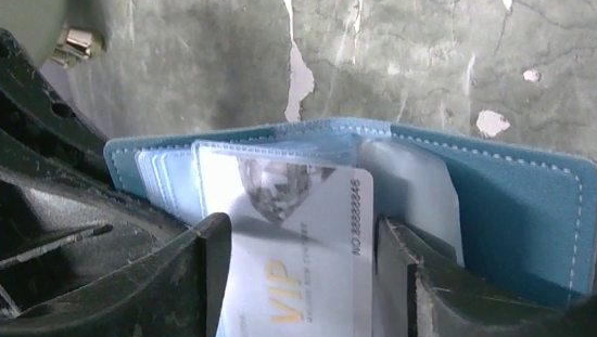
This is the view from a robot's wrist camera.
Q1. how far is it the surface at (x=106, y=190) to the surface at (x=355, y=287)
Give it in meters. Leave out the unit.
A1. 0.089

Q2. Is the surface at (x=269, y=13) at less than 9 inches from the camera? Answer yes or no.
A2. Yes.

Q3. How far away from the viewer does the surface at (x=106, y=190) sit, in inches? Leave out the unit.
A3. 6.4

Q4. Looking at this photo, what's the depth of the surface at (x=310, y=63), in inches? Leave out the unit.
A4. 6.5

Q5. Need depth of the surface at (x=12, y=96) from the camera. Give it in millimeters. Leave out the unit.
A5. 176

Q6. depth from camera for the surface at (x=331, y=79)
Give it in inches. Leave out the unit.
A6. 6.2

